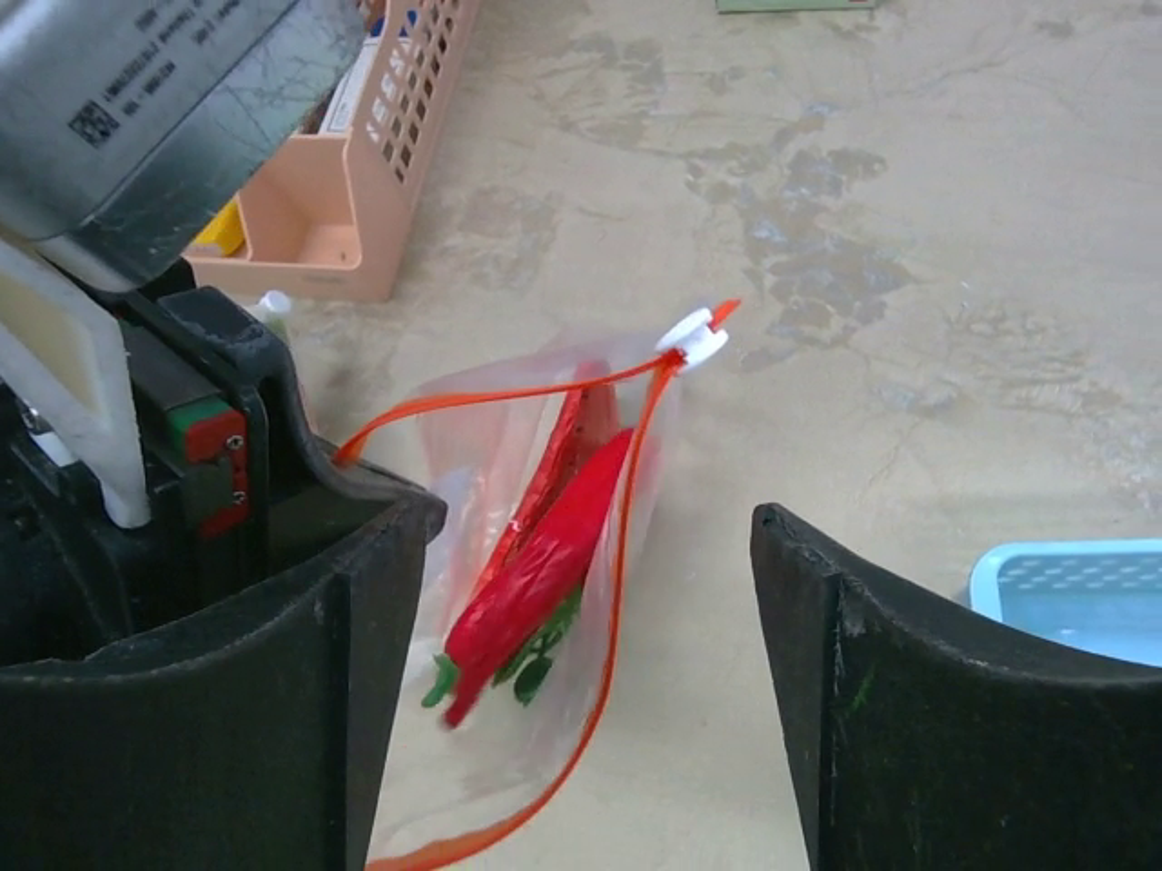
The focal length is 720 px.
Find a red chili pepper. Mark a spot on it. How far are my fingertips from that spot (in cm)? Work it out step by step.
Where the fingertips would meet: at (587, 521), depth ≈ 15.0 cm
Red chili pepper: at (514, 606), depth ≈ 31.6 cm
Ahead = object depth - fingertip depth = 31.6 - 15.0 = 16.6 cm
Right of the fingertips ≈ -3.4 cm
Down from the fingertips ≈ 5.6 cm
Straight-line distance = √(ahead² + right² + down²) = √(16.6² + (-3.4)² + 5.6²) = 17.8 cm
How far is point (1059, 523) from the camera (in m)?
0.36
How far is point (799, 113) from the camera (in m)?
0.48
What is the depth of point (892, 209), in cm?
43.9
